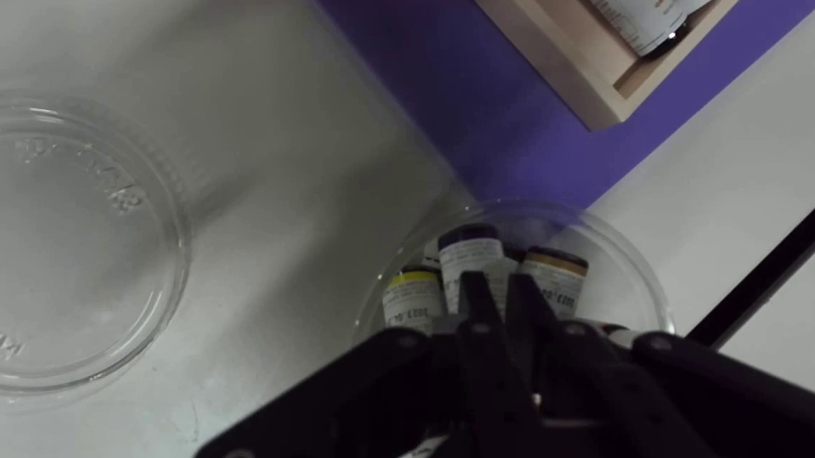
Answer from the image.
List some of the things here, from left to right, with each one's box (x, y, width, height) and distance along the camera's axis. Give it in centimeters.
1. small labeled vial: [382, 265, 63, 70], 18.9 cm
2. small labeled vial: [438, 224, 70, 92], 18.5 cm
3. small labeled vial: [518, 246, 71, 74], 18.8 cm

